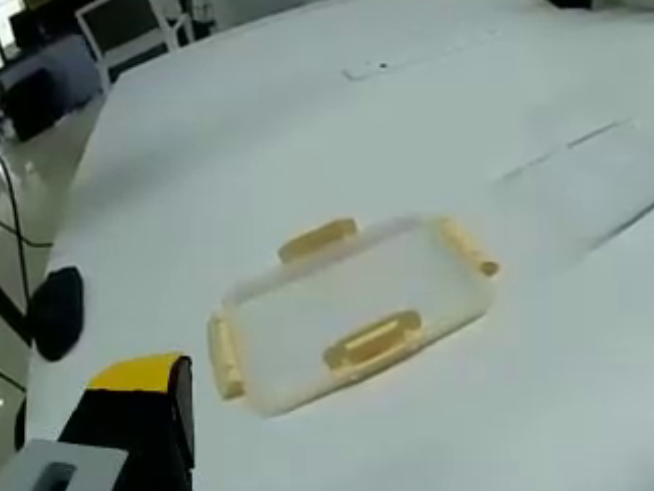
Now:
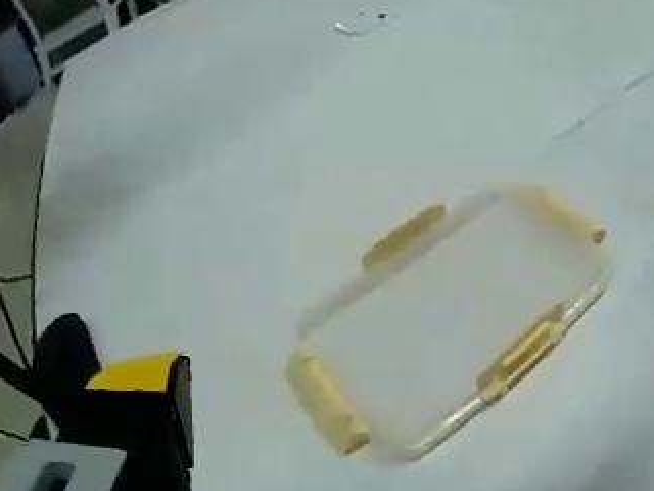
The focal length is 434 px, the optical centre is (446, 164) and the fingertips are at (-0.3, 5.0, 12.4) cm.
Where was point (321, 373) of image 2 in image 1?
[225, 332]
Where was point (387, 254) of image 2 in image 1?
[302, 253]
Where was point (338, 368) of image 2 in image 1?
[239, 333]
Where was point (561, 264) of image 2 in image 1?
[445, 286]
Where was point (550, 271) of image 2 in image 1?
[435, 289]
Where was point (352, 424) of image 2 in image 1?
[230, 373]
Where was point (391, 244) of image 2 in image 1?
[304, 245]
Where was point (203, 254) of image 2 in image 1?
[181, 239]
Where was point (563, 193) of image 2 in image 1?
[467, 226]
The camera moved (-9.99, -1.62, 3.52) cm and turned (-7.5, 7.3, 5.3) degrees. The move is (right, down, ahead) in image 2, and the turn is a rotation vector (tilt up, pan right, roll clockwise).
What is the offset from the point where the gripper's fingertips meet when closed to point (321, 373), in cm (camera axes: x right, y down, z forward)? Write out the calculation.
Same point in image 1: (225, 332)
Lens distortion: too large to triangulate
Depth: about 20.4 cm
Right of the camera: about -6.6 cm
Down from the camera: about 11.0 cm
Offset = (right, down, depth) - fingertips = (-6.6, 11.0, 20.4) - (-0.3, 5.0, 12.4) = (-6.3, 6.0, 8.0) cm
Would closing now pinch that exact spot? no
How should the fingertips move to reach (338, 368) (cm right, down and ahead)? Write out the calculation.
Same point in image 1: (239, 333)
Lens distortion: too large to triangulate
Depth: about 21.8 cm
Right of the camera: about -6.1 cm
Down from the camera: about 11.4 cm
Offset = (right, down, depth) - fingertips = (-6.1, 11.4, 21.8) - (-0.3, 5.0, 12.4) = (-5.8, 6.4, 9.4) cm
Would closing now pinch that exact spot? no
